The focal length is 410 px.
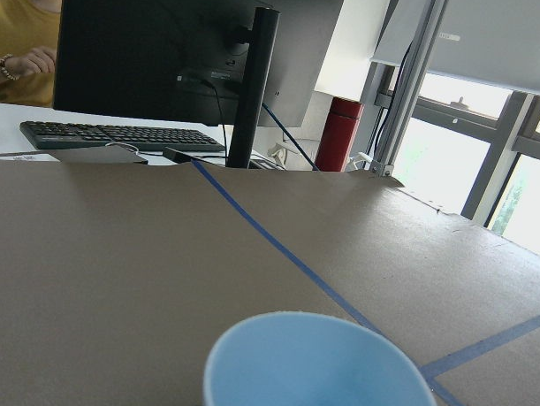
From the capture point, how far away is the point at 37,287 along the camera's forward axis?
0.272 meters

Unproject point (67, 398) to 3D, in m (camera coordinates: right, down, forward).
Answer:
(-0.101, 0.097, 0.202)

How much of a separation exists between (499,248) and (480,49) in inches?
64.29

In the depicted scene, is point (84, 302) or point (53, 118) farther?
point (53, 118)

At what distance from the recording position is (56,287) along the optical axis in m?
0.277

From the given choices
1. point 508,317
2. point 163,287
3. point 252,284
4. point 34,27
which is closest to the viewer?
point 163,287

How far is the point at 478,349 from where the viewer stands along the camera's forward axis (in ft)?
1.087

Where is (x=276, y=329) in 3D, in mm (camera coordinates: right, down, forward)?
(3, 56, 181)

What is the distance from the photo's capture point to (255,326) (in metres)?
0.177

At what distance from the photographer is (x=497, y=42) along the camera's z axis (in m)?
1.808

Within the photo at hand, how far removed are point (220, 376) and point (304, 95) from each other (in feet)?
2.509

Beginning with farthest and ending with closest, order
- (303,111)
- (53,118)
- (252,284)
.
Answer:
(53,118), (303,111), (252,284)

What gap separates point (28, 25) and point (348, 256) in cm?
114.6

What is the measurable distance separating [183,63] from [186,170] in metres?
0.191

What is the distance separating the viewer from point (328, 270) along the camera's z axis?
15.59 inches

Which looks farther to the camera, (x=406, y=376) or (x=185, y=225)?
(x=185, y=225)

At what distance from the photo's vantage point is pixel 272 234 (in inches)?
17.23

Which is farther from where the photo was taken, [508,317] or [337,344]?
[508,317]

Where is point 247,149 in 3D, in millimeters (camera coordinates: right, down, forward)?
(-38, -90, 678)

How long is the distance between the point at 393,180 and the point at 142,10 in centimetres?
51.6

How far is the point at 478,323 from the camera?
37.0 cm

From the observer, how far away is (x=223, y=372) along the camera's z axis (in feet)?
0.536

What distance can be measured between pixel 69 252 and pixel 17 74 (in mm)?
965
